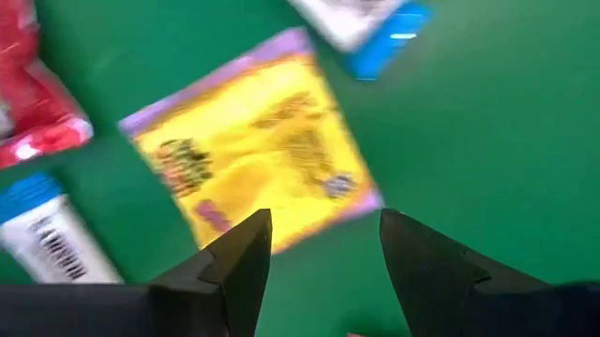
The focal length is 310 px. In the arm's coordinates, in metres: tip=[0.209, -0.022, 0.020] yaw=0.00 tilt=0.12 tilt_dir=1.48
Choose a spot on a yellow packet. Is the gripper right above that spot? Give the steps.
Yellow packet: pixel (253, 160)
Where the gripper would land: (324, 202)
Error right in the picture ≈ -0.030 m
Error up in the picture ≈ 0.020 m
Picture right, in the arm's axes = (cos(yaw), sin(yaw)) = (cos(0.00), sin(0.00)) = (1.000, 0.000)
Picture up, in the arm's axes = (-sin(yaw), cos(yaw)) = (0.000, 1.000)
Move = error right * picture right + error up * picture up = -0.030 * (1.000, 0.000) + 0.020 * (0.000, 1.000) = (-0.030, 0.020) m
New position = tip + move = (0.209, -0.022) + (-0.030, 0.020) = (0.179, -0.002) m
Length of the move = sqrt((-0.030)^2 + 0.020^2) = 0.036 m
Lined up (within 0.02 m)? 0.036 >= 0.02, so no
